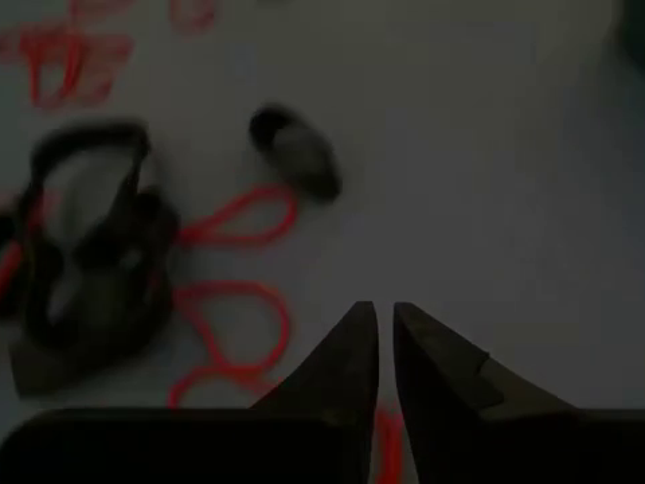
Find the distance between the surface at (489, 45) and the camera. Measure in mm.
237 mm or so.
nearer the camera? the surface at (384, 421) or the surface at (473, 393)
The surface at (473, 393) is in front.
What is the distance between the camera and the surface at (59, 217), in mm?
It's 226 mm away.
Between the surface at (192, 307) and the surface at (489, 45), how far is it, in mm?
Straight line: 208 mm.
How far is the surface at (192, 307) from where the picture was taken, in mm?
I'd estimate 182 mm.
How far is the surface at (39, 213) from where the picture was taken, in mm?
About 202 mm from the camera.
